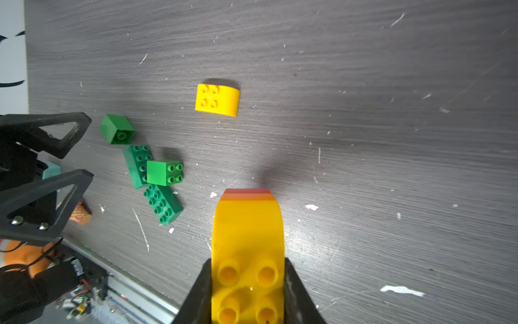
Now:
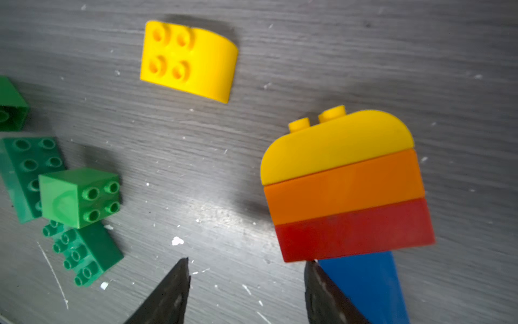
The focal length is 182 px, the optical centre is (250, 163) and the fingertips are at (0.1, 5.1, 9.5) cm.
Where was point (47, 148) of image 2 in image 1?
[145, 150]
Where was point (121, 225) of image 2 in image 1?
[182, 190]
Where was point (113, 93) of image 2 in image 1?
[179, 118]
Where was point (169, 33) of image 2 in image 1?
[208, 88]
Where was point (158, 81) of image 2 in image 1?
[204, 110]
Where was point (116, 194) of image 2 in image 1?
[181, 171]
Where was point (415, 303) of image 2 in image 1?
[336, 209]
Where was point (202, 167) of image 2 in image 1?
[225, 151]
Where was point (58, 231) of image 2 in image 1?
[151, 193]
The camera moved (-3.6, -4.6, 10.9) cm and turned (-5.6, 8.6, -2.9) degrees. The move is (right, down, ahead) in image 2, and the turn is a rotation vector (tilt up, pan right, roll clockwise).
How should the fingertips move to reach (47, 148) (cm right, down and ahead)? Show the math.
Same point in image 1: (145, 150)
Lens distortion: small
Without the rotation = (145, 150) rotated by (5.6, -8.6, 2.9) degrees = (104, 123)
Shift in x = 104 − 47 = 57 px
Pixels from centre = 104 − 250 = -146 px
Depth = (focal length × move right − pixels from centre × move ahead) / shift = (182 × (-3.6) − (-146) × 10.9) / 57 = (-655.2 − (-1591.4)) / 57 = 936.2 / 57 = 16.4 cm
Right of the camera = (x − centre x) × depth / focal length = (47 − 250) × 16.4 / 182 = -18.3 cm
Down from the camera = (y − centre y) × depth / focal length = (148 − 163) × 16.4 / 182 = -1.4 cm
Offset = (right, down, depth) − fingertips = (-18.3, -1.4, 16.4) − (0.1, 5.1, 9.5) = (-18.4, -6.5, 6.9) cm
Between the fingers? no
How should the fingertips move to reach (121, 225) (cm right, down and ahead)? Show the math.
Same point in image 1: (182, 190)
Lens distortion: small
Without the rotation = (182, 190) rotated by (5.6, -8.6, 2.9) degrees = (149, 169)
Shift in y = 169 − 225 = -56 px
Pixels from centre = 169 − 163 = 6 px
Depth = (focal length × move down − pixels from centre × move ahead) / shift = (182 × (-4.6) − 6 × 10.9) / (-56) = (-837.2 − 65.4) / (-56) = -902.6 / (-56) = 16.1 cm
Right of the camera ≈ -11.5 cm
Down from the camera ≈ 5.1 cm
Offset = (right, down, depth) − fingertips = (-11.5, 5.1, 16.1) − (0.1, 5.1, 9.5) = (-11.6, 0.0, 6.6) cm
Between the fingers? no
